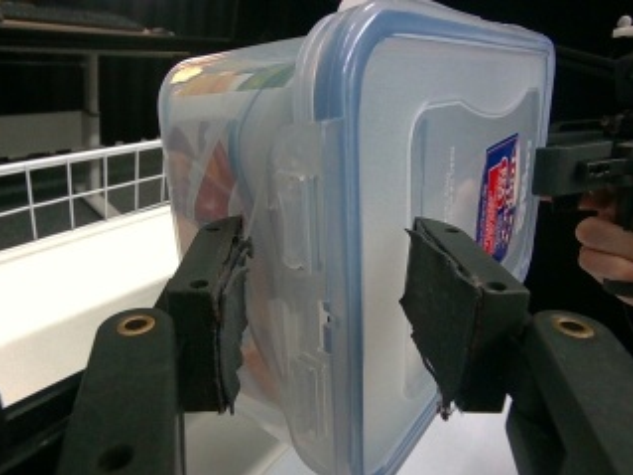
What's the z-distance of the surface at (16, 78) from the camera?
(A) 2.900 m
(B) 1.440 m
(B)
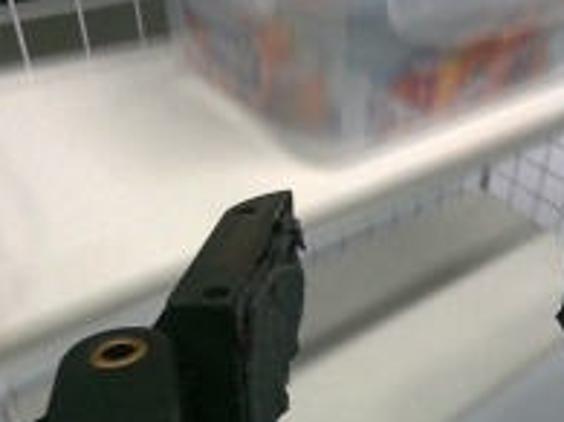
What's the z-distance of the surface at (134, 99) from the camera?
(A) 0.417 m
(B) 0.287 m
(B)
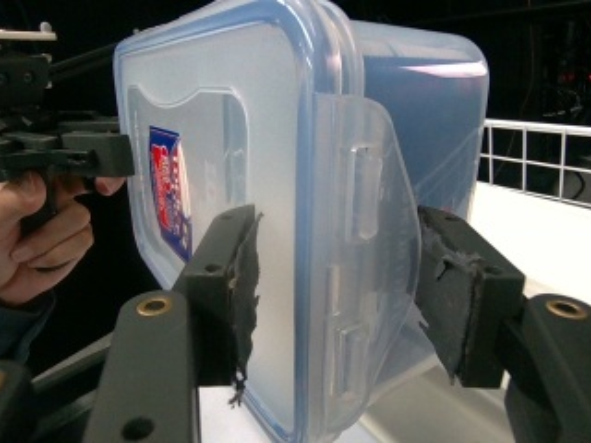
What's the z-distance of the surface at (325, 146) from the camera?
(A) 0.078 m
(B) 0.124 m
(A)
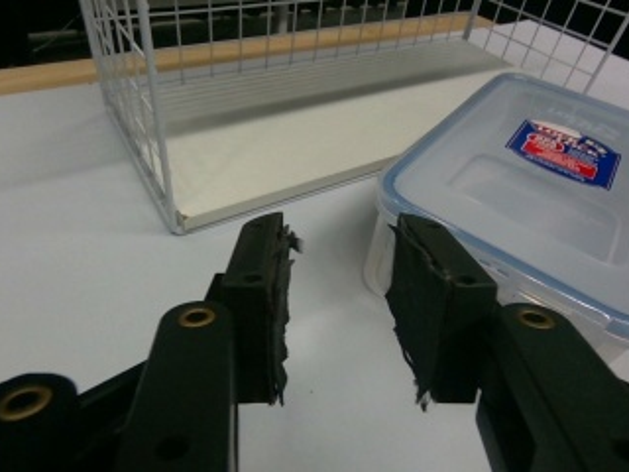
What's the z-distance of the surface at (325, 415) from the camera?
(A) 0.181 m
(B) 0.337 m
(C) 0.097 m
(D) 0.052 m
(A)
